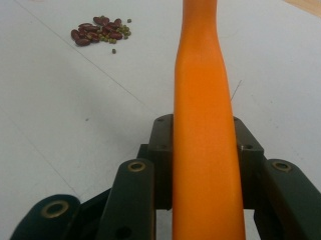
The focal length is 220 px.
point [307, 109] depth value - 21 cm
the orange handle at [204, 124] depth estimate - 8 cm
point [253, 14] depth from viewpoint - 30 cm
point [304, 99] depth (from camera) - 22 cm
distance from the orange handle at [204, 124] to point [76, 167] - 13 cm
